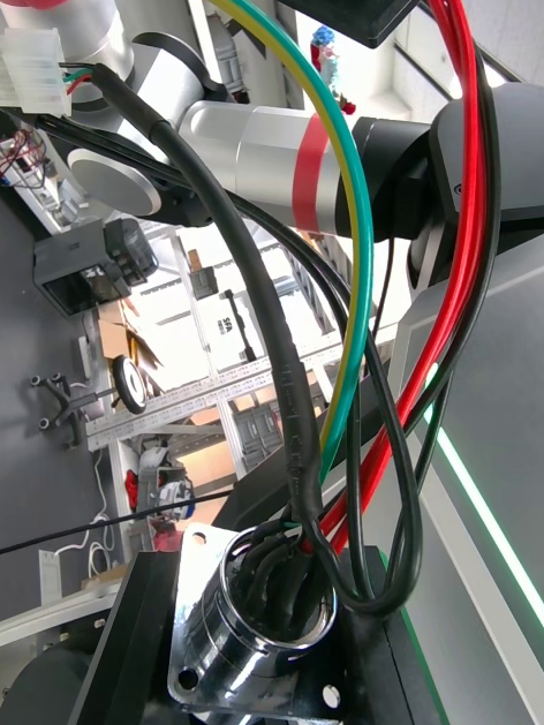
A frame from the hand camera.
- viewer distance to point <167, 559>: 101 millimetres.
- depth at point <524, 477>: 165 millimetres.
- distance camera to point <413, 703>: 77 millimetres.
